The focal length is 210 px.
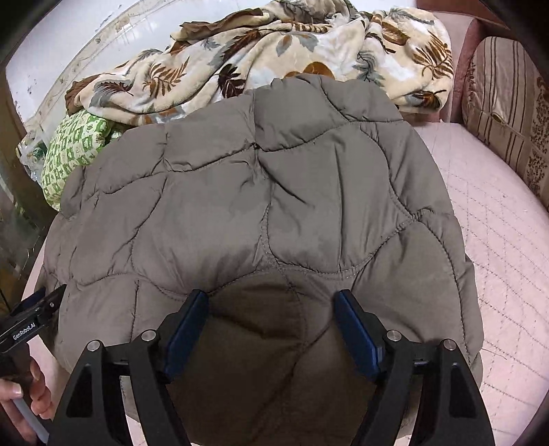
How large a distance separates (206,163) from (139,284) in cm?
10.1

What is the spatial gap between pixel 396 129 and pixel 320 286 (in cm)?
13.7

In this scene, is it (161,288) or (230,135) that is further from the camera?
(230,135)

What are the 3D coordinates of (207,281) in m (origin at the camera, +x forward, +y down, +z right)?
(0.113, 0.025, -0.036)

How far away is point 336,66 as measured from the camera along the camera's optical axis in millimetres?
272

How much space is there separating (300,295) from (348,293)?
0.024 m

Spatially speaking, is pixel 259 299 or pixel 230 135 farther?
pixel 230 135

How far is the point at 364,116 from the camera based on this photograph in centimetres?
14.3

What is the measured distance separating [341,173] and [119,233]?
16.3 centimetres

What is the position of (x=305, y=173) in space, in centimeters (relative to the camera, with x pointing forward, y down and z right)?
(13.3, -4.1, 2.2)

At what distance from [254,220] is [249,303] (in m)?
0.048

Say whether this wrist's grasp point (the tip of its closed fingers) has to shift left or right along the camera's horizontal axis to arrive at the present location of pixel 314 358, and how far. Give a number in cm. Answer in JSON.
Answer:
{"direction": "right", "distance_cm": 2.0}

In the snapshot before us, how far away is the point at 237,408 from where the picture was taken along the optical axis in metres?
0.077

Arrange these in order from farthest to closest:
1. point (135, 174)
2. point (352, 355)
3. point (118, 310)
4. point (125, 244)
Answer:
point (135, 174) > point (125, 244) > point (118, 310) > point (352, 355)

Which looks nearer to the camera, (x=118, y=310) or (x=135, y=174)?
(x=118, y=310)

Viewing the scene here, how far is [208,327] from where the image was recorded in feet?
0.338

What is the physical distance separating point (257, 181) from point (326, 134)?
6.5cm

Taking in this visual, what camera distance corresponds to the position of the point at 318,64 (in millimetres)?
282

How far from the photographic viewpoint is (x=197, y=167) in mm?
152

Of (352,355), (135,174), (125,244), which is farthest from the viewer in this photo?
(135,174)

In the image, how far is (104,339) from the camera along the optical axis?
9.4 centimetres

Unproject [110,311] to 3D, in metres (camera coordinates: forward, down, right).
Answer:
(0.103, 0.049, -0.105)

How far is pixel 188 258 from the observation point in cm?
11.5

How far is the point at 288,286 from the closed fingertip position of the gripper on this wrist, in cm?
2.8

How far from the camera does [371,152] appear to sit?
13.0cm

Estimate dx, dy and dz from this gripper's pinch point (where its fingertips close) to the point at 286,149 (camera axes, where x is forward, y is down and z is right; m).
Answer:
(0.018, -0.101, 0.011)

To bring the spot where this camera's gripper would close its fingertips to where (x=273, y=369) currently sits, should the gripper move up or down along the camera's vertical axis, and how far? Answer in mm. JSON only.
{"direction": "down", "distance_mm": 29}
